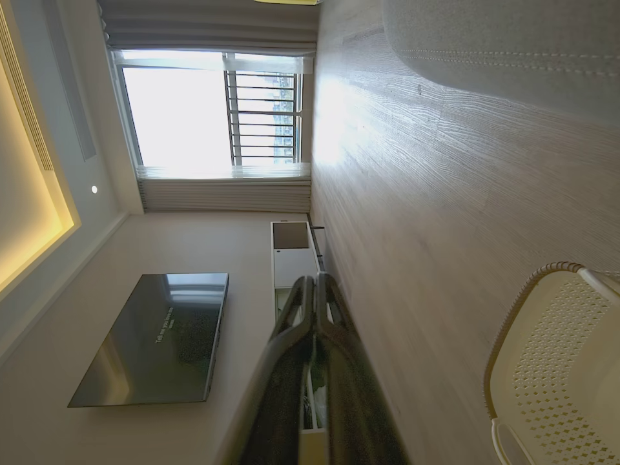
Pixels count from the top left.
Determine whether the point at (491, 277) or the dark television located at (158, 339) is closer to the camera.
The point at (491, 277).
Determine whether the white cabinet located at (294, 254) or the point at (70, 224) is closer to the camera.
The white cabinet located at (294, 254).
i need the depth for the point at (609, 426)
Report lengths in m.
0.422 m.
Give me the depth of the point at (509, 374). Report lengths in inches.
17.9 in.
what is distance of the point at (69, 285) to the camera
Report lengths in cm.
263.0 cm.
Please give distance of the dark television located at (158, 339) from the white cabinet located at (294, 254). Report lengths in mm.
1031 mm.
